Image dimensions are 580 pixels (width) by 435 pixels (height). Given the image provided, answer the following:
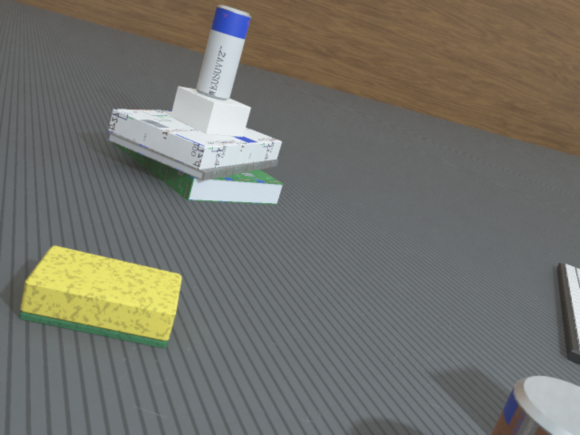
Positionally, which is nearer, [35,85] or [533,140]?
[35,85]

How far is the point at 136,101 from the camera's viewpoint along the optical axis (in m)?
1.413

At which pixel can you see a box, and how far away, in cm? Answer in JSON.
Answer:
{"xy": [191, 140], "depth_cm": 82.0}

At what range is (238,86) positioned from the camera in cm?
235.1

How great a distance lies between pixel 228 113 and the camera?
904 millimetres

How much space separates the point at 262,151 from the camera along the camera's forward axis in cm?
96.6

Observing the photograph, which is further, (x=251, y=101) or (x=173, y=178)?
(x=251, y=101)

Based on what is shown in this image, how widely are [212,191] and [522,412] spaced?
59.7cm

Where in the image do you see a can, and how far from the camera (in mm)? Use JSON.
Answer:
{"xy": [223, 53], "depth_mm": 883}

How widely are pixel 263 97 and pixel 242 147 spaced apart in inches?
54.94

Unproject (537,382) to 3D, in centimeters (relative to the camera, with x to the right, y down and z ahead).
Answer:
(14.4, 9.6, 34.4)

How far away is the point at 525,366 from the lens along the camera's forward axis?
25.01 inches

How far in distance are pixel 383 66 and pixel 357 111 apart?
1.235 metres

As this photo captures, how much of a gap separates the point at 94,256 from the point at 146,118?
0.408 m

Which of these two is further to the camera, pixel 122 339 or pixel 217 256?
pixel 217 256

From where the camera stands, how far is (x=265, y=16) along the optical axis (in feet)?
11.481

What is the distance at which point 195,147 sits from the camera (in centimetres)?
81.0

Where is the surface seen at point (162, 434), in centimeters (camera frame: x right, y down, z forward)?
(-8.0, 13.7, 37.4)

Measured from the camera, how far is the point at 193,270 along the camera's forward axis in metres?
0.616
